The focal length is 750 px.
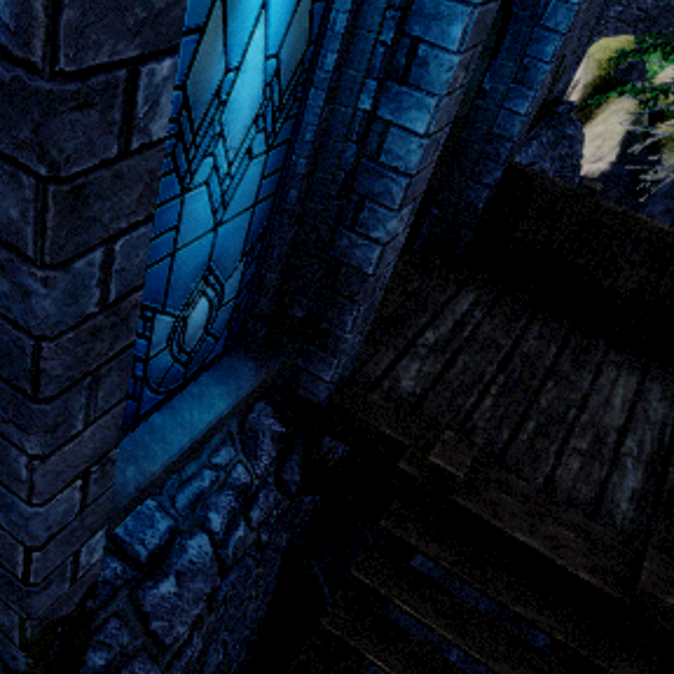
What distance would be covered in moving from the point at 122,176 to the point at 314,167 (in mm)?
2464

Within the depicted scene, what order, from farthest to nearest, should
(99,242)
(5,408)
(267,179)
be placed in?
(267,179) > (5,408) > (99,242)

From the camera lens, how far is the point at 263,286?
15.1ft

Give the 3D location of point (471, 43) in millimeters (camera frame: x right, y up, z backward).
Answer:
(684, 1586, -4220)

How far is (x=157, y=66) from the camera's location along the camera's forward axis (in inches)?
70.3

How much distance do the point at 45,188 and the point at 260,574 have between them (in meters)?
4.82

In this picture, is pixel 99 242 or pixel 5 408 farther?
pixel 5 408

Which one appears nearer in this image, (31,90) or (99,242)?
(31,90)

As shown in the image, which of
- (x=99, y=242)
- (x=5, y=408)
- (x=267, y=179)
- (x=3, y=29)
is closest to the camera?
(x=3, y=29)

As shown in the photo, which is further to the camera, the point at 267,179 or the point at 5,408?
the point at 267,179

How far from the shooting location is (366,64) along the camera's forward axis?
3.90 meters

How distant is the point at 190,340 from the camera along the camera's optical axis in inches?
162

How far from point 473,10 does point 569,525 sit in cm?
337

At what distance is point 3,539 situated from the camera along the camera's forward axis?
257 cm

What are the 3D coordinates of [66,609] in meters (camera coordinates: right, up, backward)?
(-1.16, -1.16, -3.04)

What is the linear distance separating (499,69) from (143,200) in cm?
538

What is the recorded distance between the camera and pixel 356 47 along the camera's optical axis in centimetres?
385

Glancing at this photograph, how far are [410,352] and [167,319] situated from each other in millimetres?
3223

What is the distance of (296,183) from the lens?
4189 mm

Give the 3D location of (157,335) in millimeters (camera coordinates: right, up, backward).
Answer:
(-930, 6, -3708)

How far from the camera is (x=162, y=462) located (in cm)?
404

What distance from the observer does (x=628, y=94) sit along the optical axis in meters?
9.68

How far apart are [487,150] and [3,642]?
603cm
